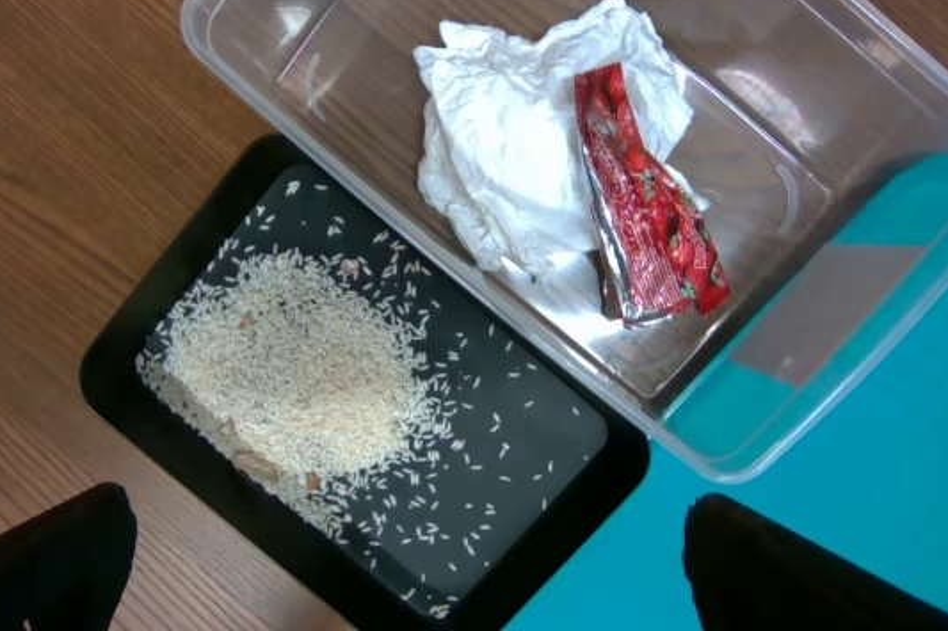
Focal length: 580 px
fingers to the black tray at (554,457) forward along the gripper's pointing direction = 7.9 in
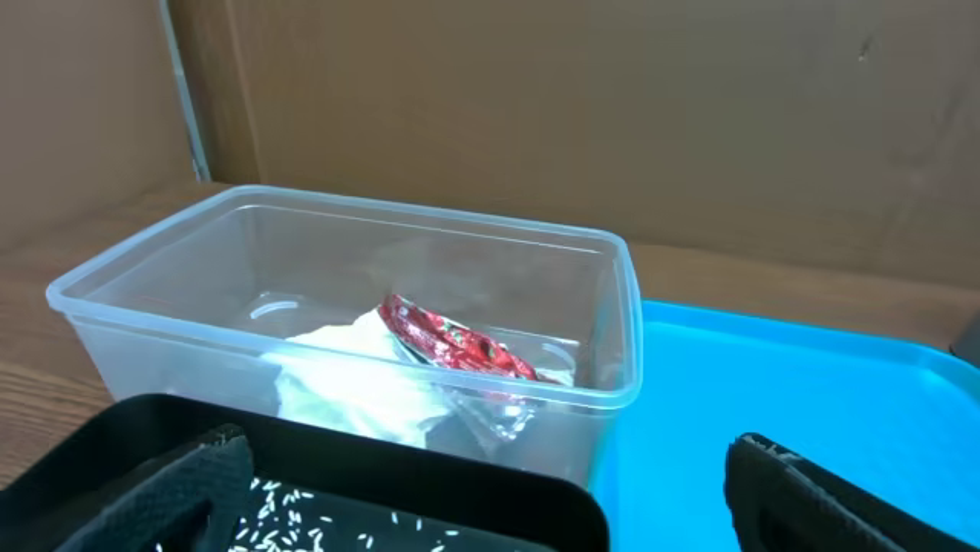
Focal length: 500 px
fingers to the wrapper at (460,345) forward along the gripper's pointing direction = 7.8 in
